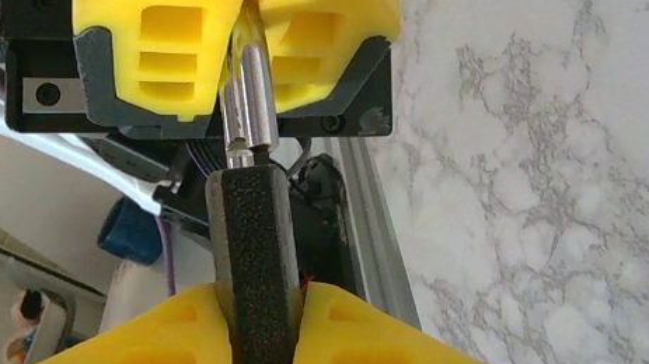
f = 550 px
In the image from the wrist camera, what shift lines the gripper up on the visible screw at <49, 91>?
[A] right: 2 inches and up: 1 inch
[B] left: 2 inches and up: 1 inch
[B]
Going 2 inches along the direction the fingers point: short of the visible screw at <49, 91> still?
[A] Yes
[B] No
[A]
